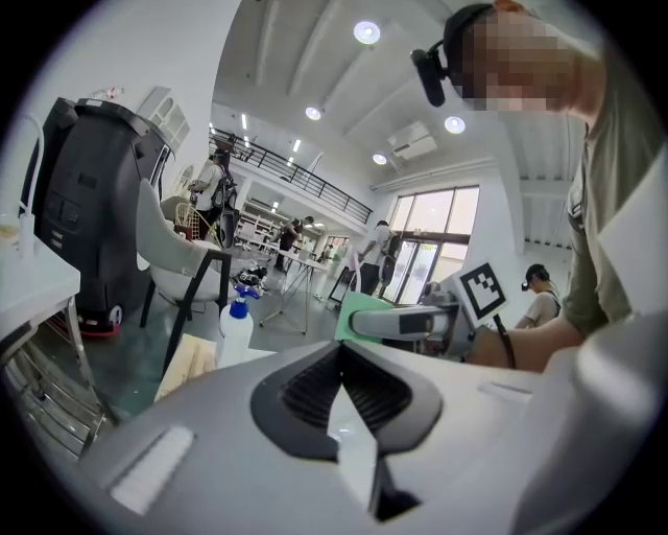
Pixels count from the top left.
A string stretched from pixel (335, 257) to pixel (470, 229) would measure 4.5 m.
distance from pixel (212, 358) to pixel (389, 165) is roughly 7.5 m
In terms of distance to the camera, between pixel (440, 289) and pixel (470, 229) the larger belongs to pixel (470, 229).
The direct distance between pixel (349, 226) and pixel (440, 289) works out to 6.3 m.
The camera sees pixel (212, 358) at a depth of 0.2 m.
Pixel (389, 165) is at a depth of 5.7 m.
